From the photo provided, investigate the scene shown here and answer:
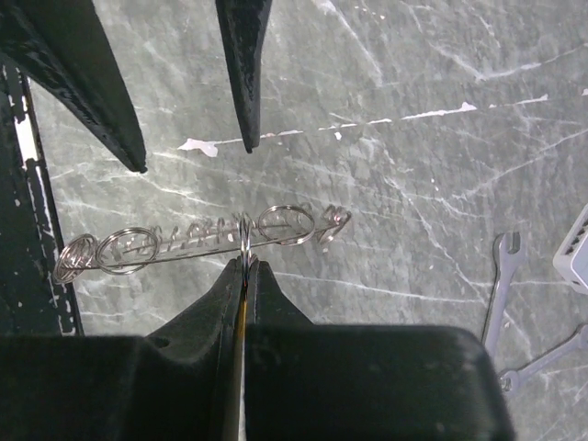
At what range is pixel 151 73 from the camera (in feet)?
1.039

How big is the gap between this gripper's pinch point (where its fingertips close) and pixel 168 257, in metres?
0.205

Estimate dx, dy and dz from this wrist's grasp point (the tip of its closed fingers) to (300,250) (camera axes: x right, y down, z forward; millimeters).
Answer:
(22, 10, 231)

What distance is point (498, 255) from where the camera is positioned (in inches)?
18.58

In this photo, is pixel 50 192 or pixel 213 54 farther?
pixel 213 54

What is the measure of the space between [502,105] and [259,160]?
29.8cm

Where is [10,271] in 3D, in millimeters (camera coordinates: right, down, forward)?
(-214, 38, 284)

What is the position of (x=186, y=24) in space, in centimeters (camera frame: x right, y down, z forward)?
(-9.0, -16.4, 32.5)

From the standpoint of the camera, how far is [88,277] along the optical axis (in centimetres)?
30.7

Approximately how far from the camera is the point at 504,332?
49.3cm

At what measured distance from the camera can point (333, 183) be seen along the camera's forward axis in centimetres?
38.8

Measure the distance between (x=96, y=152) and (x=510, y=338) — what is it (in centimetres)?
49.9

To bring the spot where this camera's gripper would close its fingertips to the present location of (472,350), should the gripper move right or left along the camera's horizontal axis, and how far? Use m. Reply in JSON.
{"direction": "right", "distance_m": 0.031}

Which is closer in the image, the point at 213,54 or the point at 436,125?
the point at 213,54

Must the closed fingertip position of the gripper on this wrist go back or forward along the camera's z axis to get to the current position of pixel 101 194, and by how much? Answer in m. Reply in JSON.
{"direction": "forward", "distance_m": 0.160}

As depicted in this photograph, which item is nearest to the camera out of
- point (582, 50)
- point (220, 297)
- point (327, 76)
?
point (220, 297)

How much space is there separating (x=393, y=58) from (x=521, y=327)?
1.168 ft

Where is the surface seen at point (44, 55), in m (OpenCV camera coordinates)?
(-0.056, -0.037, 0.084)

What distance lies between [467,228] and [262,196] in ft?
0.801

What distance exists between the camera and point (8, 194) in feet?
0.924

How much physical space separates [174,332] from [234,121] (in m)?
0.290

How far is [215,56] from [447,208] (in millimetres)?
288

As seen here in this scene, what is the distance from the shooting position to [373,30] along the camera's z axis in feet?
1.294

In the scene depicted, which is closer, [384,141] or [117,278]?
[117,278]

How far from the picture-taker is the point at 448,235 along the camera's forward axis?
17.67 inches

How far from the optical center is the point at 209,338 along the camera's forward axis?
0.246 ft

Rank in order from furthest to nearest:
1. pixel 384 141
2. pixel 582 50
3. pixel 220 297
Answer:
pixel 582 50 → pixel 384 141 → pixel 220 297
